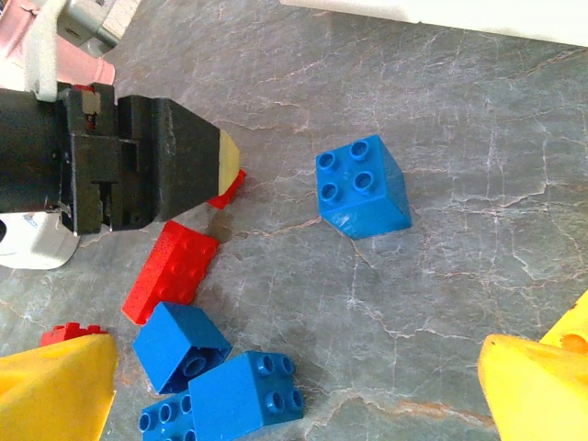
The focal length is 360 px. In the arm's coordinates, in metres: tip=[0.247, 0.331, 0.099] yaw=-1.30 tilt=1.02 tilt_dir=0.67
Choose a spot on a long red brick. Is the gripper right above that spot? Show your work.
Long red brick: pixel (173, 271)
Spot straight below the gripper: (399, 368)
Gap right in the image ≈ -0.122 m
Gap up in the image ≈ 0.057 m
Image right, in the arm's axes = (cos(yaw), sin(yaw)) = (cos(-1.30), sin(-1.30)) = (0.267, -0.964)
Image up, in the arm's axes = (-sin(yaw), cos(yaw)) = (0.964, 0.267)
Move = gap right × image right + gap up × image up = -0.122 × (0.267, -0.964) + 0.057 × (0.964, 0.267) = (0.022, 0.133) m
New position = tip + move = (0.247, 0.331) + (0.022, 0.133) = (0.269, 0.464) m
Distance to move = √(0.022² + 0.133²) = 0.135 m
Lined up (within 0.02 m)? 0.135 ≥ 0.02, so no
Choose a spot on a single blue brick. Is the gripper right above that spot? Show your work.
Single blue brick: pixel (362, 187)
Spot straight below the gripper: (399, 368)
Gap right in the image ≈ 0.006 m, ignoring height (the point only appears left of the landing spot because of the viewpoint)
Gap up in the image ≈ 0.069 m
Image right, in the arm's axes = (cos(yaw), sin(yaw)) = (cos(-1.30), sin(-1.30)) = (0.267, -0.964)
Image up, in the arm's axes = (-sin(yaw), cos(yaw)) = (0.964, 0.267)
Move = gap right × image right + gap up × image up = 0.006 × (0.267, -0.964) + 0.069 × (0.964, 0.267) = (0.068, 0.013) m
New position = tip + move = (0.247, 0.331) + (0.068, 0.013) = (0.315, 0.344) m
Distance to move = √(0.068² + 0.013²) = 0.069 m
Lined up (within 0.02 m)? 0.069 ≥ 0.02, so no
